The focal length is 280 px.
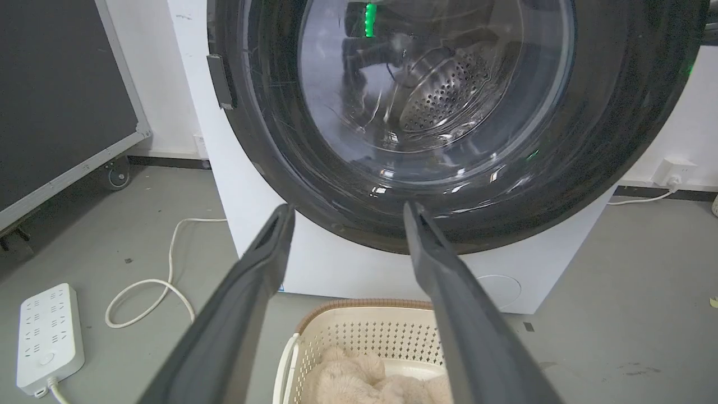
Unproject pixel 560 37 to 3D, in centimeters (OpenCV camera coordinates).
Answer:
(22.8, -17.7, 29.5)

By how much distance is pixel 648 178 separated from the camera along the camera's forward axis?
2.983 feet

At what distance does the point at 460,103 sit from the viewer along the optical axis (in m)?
0.370

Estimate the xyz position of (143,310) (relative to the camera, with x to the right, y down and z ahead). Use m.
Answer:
(-0.458, 0.248, 0.574)

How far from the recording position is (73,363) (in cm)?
46.0

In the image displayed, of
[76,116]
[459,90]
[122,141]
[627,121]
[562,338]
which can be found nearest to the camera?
[627,121]

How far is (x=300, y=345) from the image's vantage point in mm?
388

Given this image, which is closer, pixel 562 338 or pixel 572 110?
pixel 572 110

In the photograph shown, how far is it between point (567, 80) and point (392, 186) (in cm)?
24.4

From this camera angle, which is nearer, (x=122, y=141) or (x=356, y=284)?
(x=356, y=284)

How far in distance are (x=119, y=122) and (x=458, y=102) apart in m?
1.065

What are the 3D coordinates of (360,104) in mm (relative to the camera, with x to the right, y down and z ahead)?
(6, -126, 379)

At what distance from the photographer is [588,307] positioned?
59.5cm

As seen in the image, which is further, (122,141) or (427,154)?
(122,141)

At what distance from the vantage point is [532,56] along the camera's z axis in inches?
12.52

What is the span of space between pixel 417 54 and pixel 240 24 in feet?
0.681

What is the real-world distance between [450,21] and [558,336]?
621 mm

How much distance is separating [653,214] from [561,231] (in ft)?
2.646

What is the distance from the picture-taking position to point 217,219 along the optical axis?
827 millimetres

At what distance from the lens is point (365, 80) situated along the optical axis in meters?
0.363

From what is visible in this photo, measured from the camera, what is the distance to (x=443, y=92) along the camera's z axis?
366mm

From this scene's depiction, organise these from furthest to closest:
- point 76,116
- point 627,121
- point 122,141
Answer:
point 122,141 → point 76,116 → point 627,121

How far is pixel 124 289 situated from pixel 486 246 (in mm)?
750
